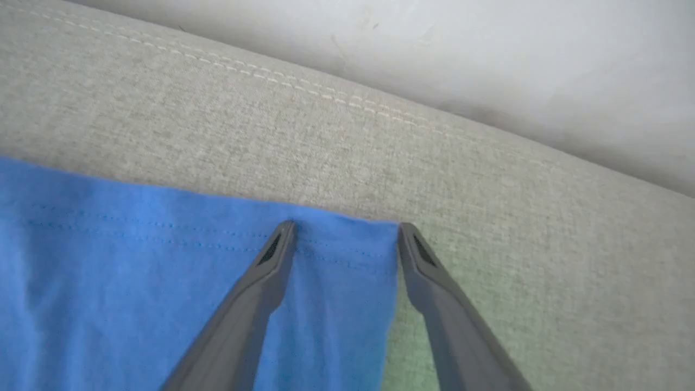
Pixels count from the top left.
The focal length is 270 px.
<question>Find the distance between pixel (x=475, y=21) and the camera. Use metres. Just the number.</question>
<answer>0.148</answer>
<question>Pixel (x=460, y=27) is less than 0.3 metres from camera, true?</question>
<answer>yep</answer>
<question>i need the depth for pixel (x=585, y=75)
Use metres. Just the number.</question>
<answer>0.158</answer>
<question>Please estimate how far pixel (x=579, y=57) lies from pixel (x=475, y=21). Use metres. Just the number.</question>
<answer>0.066</answer>
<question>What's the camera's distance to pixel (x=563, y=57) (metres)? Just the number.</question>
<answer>0.153</answer>
